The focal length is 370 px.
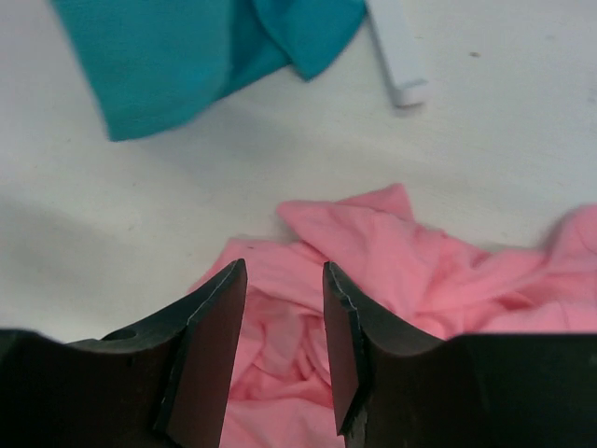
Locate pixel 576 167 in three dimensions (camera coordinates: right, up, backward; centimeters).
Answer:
(24.6, 5.5, -32.0)

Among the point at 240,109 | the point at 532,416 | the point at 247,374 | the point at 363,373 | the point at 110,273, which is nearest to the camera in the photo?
the point at 532,416

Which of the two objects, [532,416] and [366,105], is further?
[366,105]

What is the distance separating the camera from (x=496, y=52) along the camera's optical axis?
35.3 cm

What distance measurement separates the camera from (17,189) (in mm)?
377

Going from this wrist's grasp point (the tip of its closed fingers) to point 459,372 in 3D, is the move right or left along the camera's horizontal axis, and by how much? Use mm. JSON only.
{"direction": "right", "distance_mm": 23}

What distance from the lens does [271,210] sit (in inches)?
13.43

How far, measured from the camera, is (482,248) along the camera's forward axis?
31.3 centimetres

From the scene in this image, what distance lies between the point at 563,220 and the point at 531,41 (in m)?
0.181

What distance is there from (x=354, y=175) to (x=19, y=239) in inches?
13.38

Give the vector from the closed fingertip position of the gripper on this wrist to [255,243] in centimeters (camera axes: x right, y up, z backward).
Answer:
(-3.0, 0.5, -15.3)

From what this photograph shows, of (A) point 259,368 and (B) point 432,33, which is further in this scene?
(B) point 432,33

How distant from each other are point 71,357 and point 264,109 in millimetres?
352

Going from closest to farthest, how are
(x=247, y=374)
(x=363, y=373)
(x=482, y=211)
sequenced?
(x=363, y=373) < (x=247, y=374) < (x=482, y=211)

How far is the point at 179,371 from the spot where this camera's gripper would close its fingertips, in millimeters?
84

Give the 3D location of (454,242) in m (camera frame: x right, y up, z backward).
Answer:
(0.121, -0.010, -0.282)

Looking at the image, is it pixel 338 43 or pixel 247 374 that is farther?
pixel 338 43

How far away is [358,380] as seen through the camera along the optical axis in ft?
0.234

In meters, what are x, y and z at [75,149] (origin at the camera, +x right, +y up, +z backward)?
(-0.235, 0.084, -0.380)

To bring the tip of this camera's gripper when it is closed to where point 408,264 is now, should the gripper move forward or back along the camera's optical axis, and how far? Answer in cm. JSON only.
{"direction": "forward", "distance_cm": 10.8}

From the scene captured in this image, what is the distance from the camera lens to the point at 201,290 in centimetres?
11.0

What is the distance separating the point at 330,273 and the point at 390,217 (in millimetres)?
154

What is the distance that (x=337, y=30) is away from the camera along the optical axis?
35.5 centimetres

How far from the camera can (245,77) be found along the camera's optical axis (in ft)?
1.195

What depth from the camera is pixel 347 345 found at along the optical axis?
85 millimetres

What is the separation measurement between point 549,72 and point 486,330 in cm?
26.0

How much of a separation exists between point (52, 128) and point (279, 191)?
0.261 m
